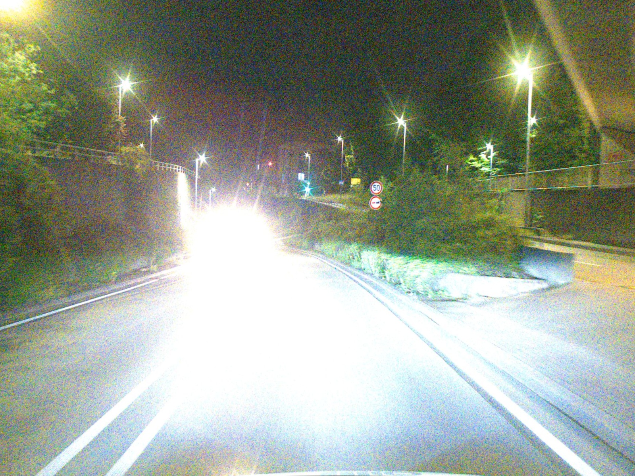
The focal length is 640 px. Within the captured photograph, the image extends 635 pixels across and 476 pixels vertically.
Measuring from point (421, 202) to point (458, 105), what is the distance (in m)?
37.2

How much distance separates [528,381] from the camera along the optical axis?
6571 mm

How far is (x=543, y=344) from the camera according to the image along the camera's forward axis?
783 cm

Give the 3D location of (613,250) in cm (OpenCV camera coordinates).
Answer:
(1102, 43, 2355)

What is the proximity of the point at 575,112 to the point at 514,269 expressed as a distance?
107ft

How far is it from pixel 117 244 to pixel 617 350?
1581cm

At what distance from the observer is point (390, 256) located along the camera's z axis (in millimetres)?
20780

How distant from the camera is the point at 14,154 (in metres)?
13.9

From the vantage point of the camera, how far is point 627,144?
3314cm

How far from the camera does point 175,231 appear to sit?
33.9 m

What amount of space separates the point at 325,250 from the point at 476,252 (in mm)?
29979

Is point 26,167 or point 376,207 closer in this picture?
point 26,167

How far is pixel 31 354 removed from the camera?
8179mm

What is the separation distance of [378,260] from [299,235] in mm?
42529

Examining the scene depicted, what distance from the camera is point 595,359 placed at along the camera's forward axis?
6879 millimetres

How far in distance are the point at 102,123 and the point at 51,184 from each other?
106ft

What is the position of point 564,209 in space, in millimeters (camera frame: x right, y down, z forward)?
(11632, -1270, 29801)

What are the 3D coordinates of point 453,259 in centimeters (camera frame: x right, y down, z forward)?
(316, 46, 1474)

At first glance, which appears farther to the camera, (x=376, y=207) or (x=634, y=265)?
(x=376, y=207)

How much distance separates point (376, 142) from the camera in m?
72.6

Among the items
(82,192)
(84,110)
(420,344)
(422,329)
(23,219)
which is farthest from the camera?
(84,110)

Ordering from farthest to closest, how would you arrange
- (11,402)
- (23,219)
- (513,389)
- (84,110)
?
1. (84,110)
2. (23,219)
3. (513,389)
4. (11,402)

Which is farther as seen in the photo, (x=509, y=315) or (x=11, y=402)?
(x=509, y=315)
